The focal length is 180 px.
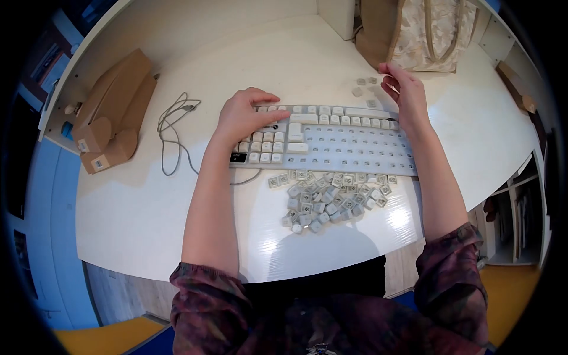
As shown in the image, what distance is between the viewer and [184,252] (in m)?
0.229

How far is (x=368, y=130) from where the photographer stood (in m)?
0.284

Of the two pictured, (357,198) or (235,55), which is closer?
(357,198)

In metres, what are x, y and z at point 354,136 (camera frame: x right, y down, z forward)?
(0.125, -0.063, 0.287)

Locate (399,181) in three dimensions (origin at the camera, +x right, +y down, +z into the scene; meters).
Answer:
(0.204, 0.013, 0.263)

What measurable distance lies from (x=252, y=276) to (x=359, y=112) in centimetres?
33.7

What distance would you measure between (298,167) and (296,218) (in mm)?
80

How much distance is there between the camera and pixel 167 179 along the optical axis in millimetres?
338

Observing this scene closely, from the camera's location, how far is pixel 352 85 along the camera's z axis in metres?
0.334

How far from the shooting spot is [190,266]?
0.695ft

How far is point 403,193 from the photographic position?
0.257 m

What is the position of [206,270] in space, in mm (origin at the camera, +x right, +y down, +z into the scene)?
(-102, 134, 213)

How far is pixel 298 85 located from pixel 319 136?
132 mm

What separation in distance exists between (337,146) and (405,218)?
0.562 feet

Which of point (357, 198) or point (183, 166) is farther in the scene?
point (183, 166)

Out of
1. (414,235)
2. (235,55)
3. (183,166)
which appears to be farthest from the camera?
(235,55)

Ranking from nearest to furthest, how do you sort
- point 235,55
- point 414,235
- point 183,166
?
1. point 414,235
2. point 183,166
3. point 235,55

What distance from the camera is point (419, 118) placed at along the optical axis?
0.661 feet

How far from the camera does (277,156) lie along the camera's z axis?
11.37 inches

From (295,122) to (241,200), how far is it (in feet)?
0.528

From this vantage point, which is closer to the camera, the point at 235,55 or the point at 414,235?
the point at 414,235

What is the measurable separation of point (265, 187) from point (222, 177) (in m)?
0.074

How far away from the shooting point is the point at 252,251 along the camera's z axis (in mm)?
275
